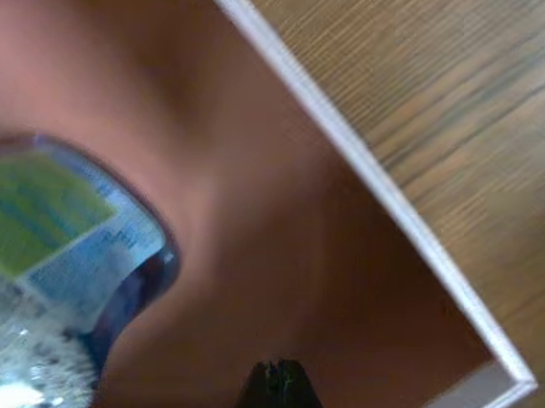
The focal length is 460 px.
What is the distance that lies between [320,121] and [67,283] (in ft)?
0.359

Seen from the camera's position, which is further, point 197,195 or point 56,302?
point 197,195

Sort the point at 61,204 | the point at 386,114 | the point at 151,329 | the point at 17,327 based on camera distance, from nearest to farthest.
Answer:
the point at 17,327, the point at 61,204, the point at 386,114, the point at 151,329

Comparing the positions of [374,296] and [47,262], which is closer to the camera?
[47,262]

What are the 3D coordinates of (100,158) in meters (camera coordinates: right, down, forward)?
(-0.073, -0.019, 0.198)

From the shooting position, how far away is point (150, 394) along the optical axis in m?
0.218

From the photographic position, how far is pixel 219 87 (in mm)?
186

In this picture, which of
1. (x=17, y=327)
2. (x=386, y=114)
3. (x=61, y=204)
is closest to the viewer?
(x=17, y=327)

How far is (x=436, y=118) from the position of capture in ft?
0.605

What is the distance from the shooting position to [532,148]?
18.4cm

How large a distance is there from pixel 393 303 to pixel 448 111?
0.274 ft

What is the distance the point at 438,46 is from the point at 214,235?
0.388 ft

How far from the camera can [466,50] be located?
17.8 centimetres

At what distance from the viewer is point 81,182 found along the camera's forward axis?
0.590 feet

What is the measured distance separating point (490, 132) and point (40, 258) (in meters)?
0.168

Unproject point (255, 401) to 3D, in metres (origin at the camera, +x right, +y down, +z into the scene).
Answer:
(-0.003, 0.032, 0.073)

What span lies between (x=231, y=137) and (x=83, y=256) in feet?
0.242

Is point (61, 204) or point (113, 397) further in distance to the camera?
point (113, 397)

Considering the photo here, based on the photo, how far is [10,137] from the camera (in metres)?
0.198

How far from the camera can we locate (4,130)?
0.198 metres

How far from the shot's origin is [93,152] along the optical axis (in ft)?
0.648

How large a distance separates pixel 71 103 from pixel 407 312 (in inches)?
6.58

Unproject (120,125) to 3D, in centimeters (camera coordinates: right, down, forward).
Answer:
(-6.3, -3.2, 19.3)
